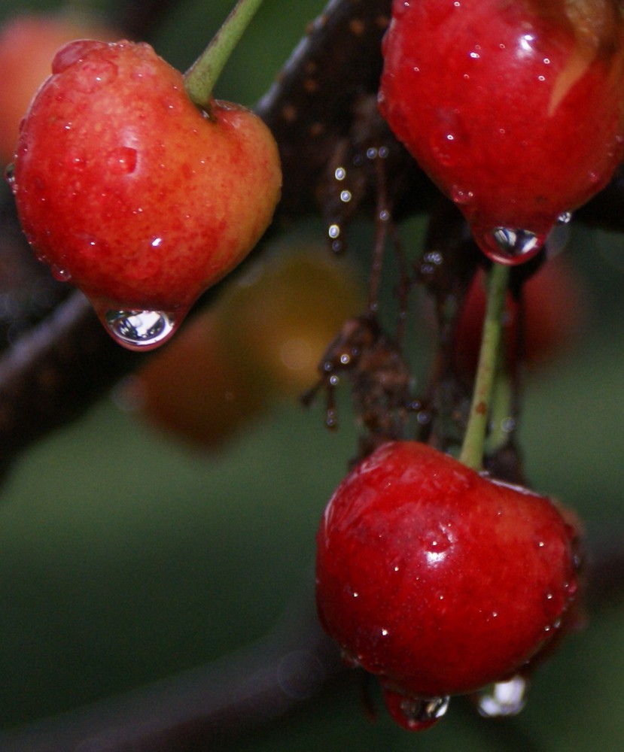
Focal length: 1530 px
(1) I want to know how far the small water bead at <141, 327> is from the camera.
1. 4.6 inches
2. 2.5 inches
Solution: 1
(2) The cherry stem at <486, 368> and the red and yellow cherry at <140, 185>: which is further from the camera?
1. the cherry stem
2. the red and yellow cherry
Solution: 1
(3) Distance of the spot at pixel <544, 163> from the lens?
1. 4.2 inches
2. 2.1 inches
3. 8.5 inches
Solution: 1
(4) Find the depth of the spot at pixel <451, 583>.
1. 2.8 inches
2. 4.5 inches
Solution: 2
